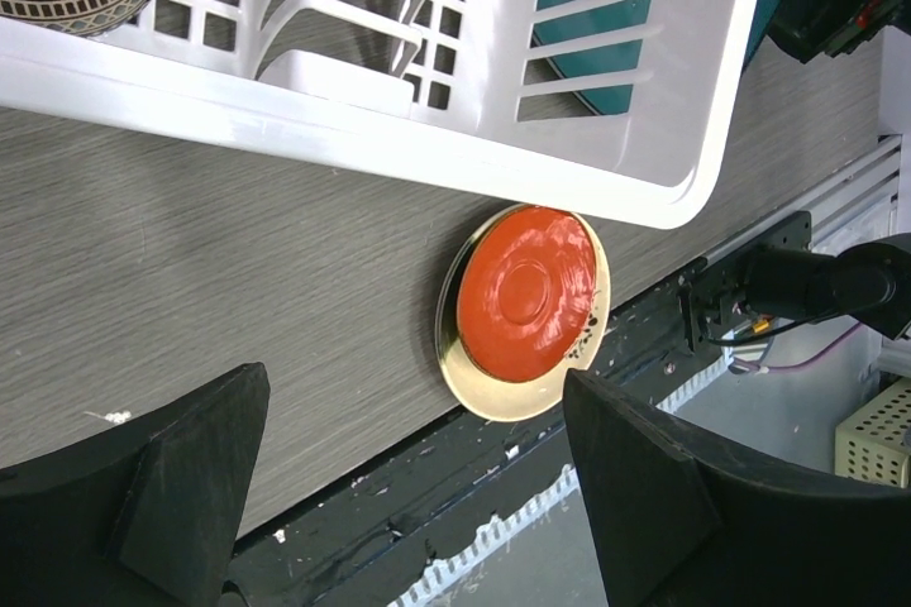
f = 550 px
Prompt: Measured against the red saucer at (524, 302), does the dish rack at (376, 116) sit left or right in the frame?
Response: Left

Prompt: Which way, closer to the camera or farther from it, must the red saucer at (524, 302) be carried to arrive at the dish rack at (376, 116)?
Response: Closer

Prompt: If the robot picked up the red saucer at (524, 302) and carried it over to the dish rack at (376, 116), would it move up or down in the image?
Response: Up

